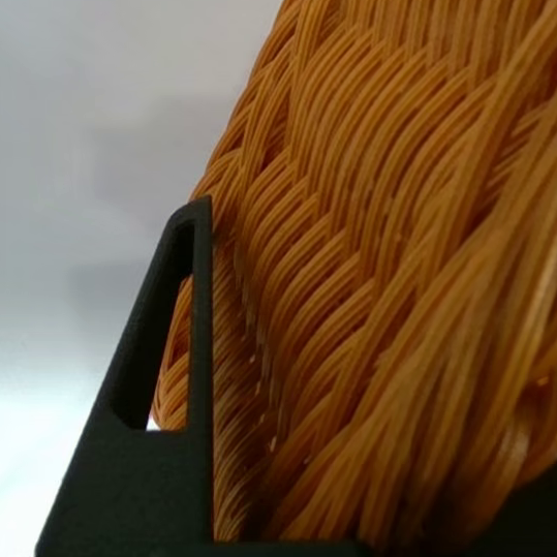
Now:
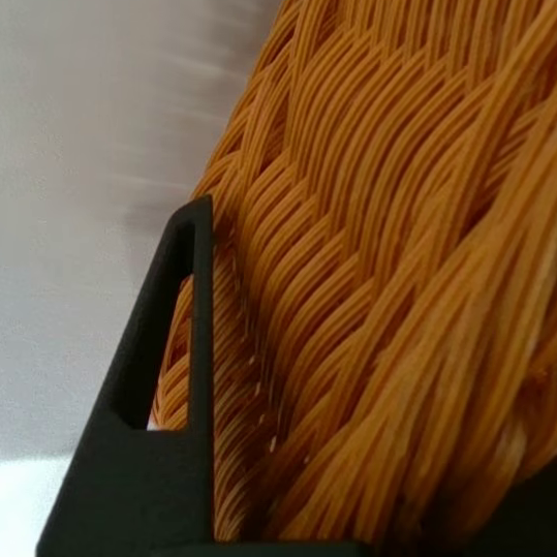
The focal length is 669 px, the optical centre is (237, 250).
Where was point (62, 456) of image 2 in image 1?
hidden
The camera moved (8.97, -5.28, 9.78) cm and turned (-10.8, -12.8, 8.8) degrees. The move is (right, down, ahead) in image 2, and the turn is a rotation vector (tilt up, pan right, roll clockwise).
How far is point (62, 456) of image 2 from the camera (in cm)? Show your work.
Match in image 1: hidden, so can't triangulate
Depth ≈ 20.9 cm
